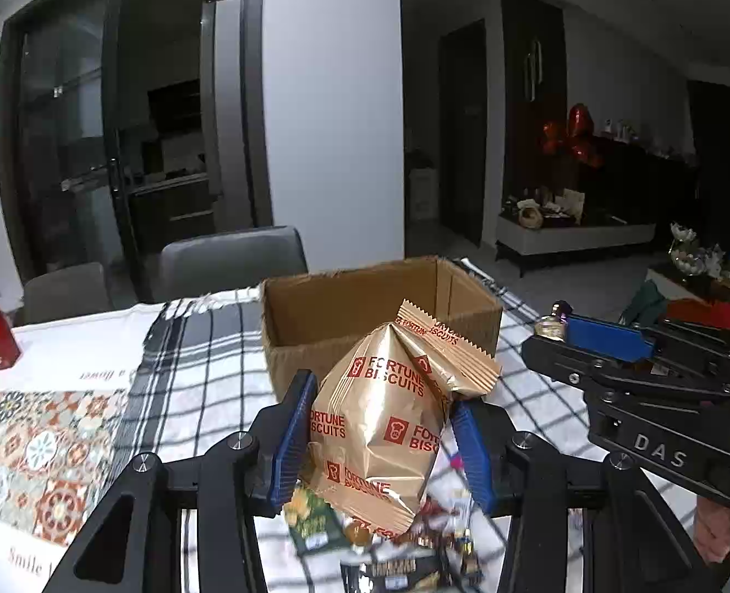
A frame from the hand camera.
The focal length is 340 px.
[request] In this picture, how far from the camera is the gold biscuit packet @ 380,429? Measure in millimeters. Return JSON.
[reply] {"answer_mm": 87}
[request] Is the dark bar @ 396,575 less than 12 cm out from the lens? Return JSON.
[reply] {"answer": false}
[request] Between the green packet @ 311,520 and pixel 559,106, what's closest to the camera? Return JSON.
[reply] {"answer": "green packet @ 311,520"}
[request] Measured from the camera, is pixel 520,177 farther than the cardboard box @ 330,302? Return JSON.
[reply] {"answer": true}
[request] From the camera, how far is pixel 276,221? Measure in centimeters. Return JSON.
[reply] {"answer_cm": 142.5}
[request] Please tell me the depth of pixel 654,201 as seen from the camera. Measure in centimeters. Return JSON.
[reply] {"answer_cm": 248.4}
